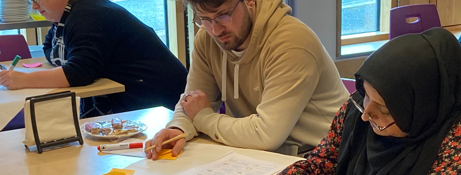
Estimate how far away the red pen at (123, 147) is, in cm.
147.3
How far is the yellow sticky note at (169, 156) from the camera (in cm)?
142.6
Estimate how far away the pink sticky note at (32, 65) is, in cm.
269.8
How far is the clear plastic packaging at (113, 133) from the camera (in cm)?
160.4
